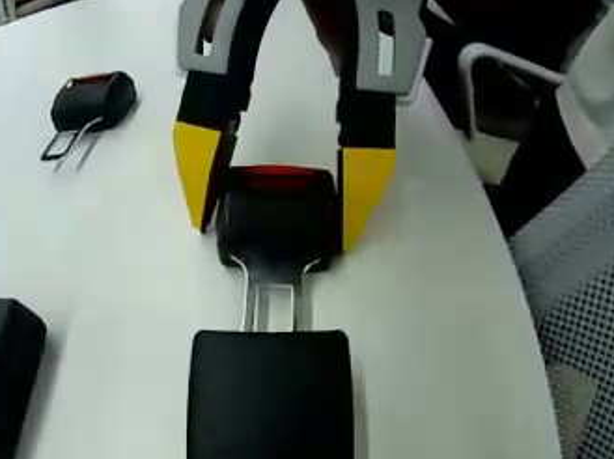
Input: Work out how far the point at (493, 377) is from the camera's viewpoint. Report lengths in cm.
Output: 14.4
Input: From the camera, how far is the point at (96, 431)? Report lengths in cm.
Output: 11.5
Input: How far is the point at (196, 355) located from the point at (96, 431)? Report lengths in cm.
Output: 5.8
Input: Is the point at (598, 236) at a shallower depth than the point at (4, 97)?
Output: yes
Input: Need depth of the point at (458, 403) from the camera. Report lengths in cm.
Output: 13.6
